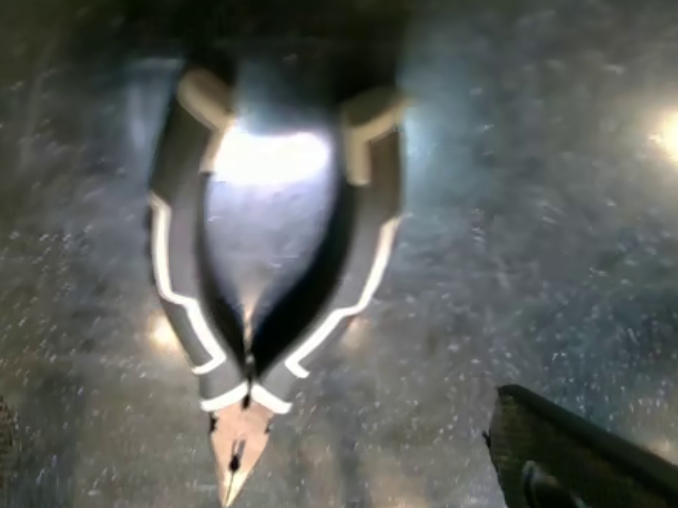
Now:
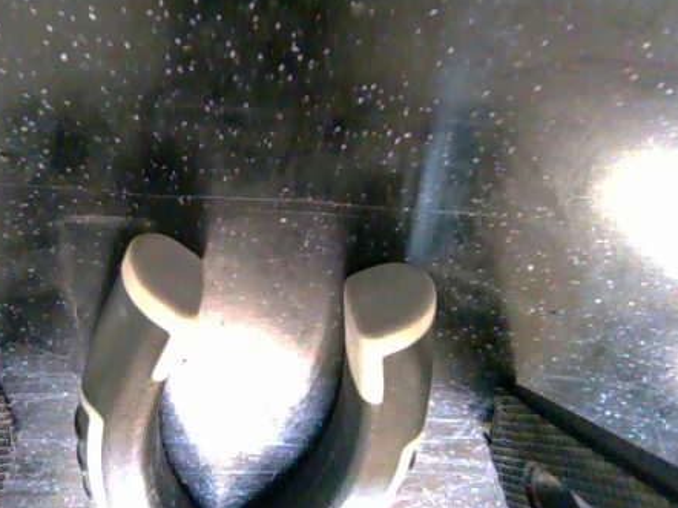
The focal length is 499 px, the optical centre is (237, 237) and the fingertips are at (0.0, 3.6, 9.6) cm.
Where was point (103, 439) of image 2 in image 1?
[170, 225]
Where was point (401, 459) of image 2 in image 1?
[383, 235]
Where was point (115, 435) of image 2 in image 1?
[178, 219]
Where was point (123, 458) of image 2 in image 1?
[182, 243]
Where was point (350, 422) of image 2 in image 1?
[347, 216]
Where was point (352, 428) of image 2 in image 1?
[348, 220]
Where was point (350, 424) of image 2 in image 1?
[347, 217]
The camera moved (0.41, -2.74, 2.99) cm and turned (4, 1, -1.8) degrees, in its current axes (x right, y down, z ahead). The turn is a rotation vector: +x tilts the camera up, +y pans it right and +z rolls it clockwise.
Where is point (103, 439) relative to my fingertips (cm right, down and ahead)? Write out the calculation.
Match in image 1: (170, 225)
Lens distortion: small
With the camera's turn undone = (170, 225) rotated by (-4, -1, 1.8) degrees = (161, 258)
Parallax in y = 258 − 439 = -181 px
Pixels from centre = 258 − 237 = 21 px
Depth = (focal length × move down − pixels from centre × move ahead) / parallax = (499 × (-2.74) − 21 × 2.99) / (-181) = (-1367.26 − 62.79) / (-181) = -1430.05 / (-181) = 7.9 cm
Right of the camera = (x − centre x) × depth / focal length = (103 − 237) × 7.9 / 499 = -2.1 cm
Down from the camera = (y − centre y) × depth / focal length = (439 − 237) × 7.9 / 499 = 3.2 cm
Offset = (right, down, depth) − fingertips = (-2.1, 3.2, 7.9) − (0.0, 3.6, 9.6) = (-2.1, -0.4, -1.7) cm
Between the fingers? maybe
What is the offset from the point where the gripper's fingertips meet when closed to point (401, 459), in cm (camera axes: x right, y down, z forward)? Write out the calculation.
Match in image 1: (383, 235)
Lens distortion: small
With the camera's turn undone = (383, 235) rotated by (-4, -1, 1.8) degrees = (373, 274)
Parallax in y = 274 − 459 = -185 px
Pixels from centre = 274 − 237 = 37 px
Depth = (focal length × move down − pixels from centre × move ahead) / parallax = (499 × (-2.74) − 37 × 2.99) / (-185) = (-1367.26 − 110.63) / (-185) = -1477.89 / (-185) = 8.0 cm
Right of the camera = (x − centre x) × depth / focal length = (401 − 237) × 8.0 / 499 = 2.6 cm
Down from the camera = (y − centre y) × depth / focal length = (459 − 237) × 8.0 / 499 = 3.6 cm
Offset = (right, down, depth) − fingertips = (2.6, 3.6, 8.0) − (0.0, 3.6, 9.6) = (2.6, 0.0, -1.6) cm
Between the fingers? maybe
